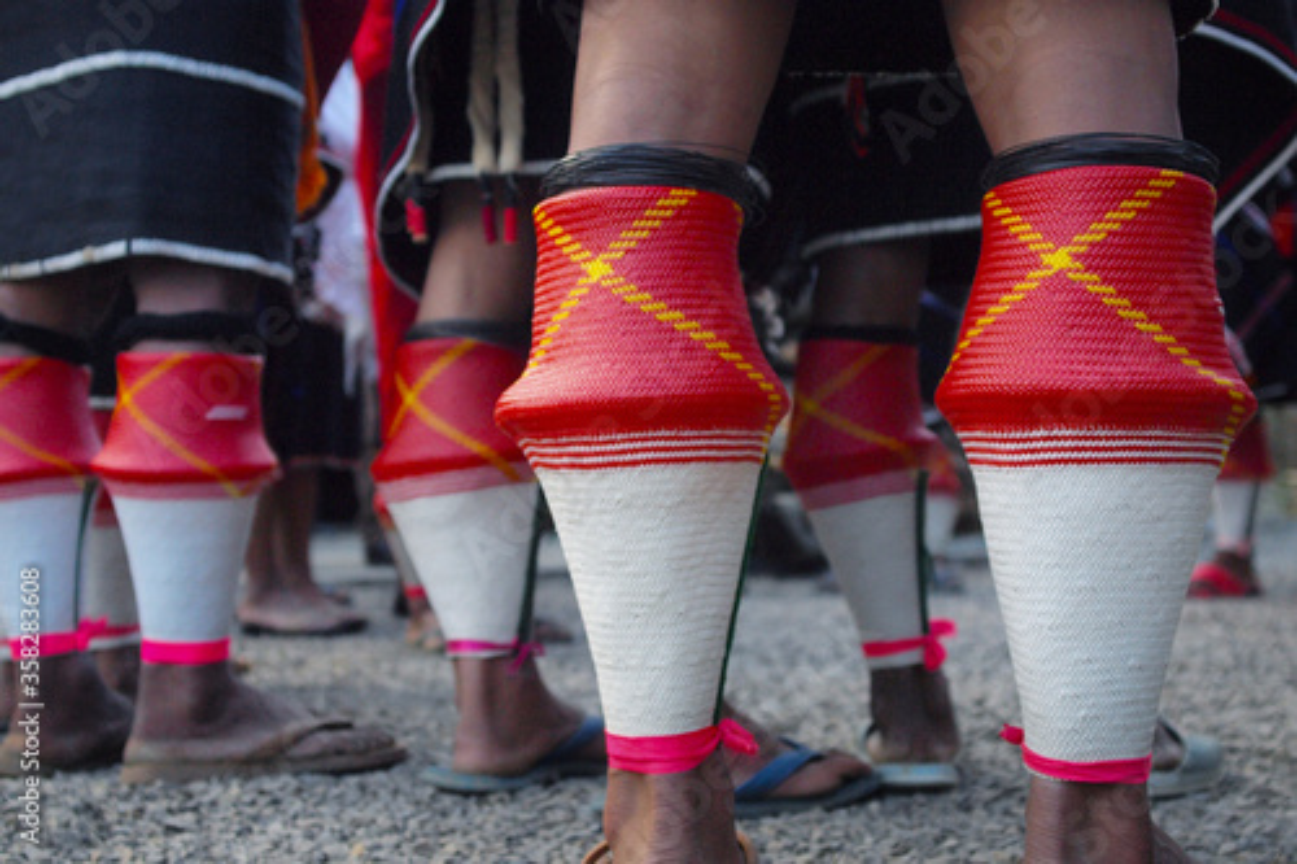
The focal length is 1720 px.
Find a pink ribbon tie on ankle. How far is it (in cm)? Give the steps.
Position in the image: (1080, 769)
Endpoints: (999, 735), (1147, 779)
Size in the image = √((1147 − 999)² + (779 − 735)²) = 154 px
Physical size ≈ 7.3 cm
Distance = focal length × physical size ÷ size in the image = 1720 × 7.3 ÷ 154 = 81.5 cm
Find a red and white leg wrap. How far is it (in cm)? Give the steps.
Position in the image: (1093, 444)
Endpoints: (1088, 777), (1098, 169)
Size in the image = √((1098 − 1088)² + (777 − 169)²) = 608 px
Physical size ≈ 28.5 cm
Distance = focal length × physical size ÷ size in the image = 1720 × 28.5 ÷ 608 = 80.6 cm
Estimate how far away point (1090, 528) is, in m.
0.803
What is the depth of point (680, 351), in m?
0.823
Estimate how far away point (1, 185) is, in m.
1.190
